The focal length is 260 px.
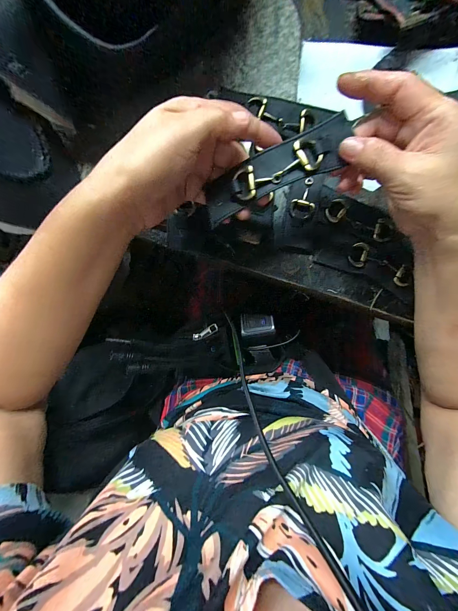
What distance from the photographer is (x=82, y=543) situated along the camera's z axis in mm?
156

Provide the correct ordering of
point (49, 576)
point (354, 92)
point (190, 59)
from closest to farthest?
point (49, 576) < point (354, 92) < point (190, 59)

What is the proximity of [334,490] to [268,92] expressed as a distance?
0.367 m

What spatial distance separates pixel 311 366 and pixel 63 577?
1.113 ft

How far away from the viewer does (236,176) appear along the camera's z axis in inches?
8.27

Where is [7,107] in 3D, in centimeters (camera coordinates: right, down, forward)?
(-17.1, -15.3, 20.0)

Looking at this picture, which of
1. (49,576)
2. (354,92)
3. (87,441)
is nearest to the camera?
(49,576)

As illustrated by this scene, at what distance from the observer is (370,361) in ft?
1.574

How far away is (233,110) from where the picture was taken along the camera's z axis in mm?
180

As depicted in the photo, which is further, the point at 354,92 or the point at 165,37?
the point at 165,37

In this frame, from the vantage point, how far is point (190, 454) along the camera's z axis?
22.9 cm

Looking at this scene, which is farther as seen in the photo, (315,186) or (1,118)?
(315,186)

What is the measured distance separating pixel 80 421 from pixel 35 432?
0.257m

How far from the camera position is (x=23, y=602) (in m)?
0.125

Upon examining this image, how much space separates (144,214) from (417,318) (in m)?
0.284

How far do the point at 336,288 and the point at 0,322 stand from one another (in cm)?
30.4

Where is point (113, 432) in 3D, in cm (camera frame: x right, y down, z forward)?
(-19.5, 21.3, 43.7)

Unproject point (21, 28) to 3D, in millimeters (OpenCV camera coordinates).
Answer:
(-150, -201, 188)

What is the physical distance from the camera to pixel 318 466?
20.9 cm

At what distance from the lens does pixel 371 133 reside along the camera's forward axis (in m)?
0.202

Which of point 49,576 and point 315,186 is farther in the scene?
point 315,186

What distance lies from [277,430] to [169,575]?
0.451ft

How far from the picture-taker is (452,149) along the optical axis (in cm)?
17.4
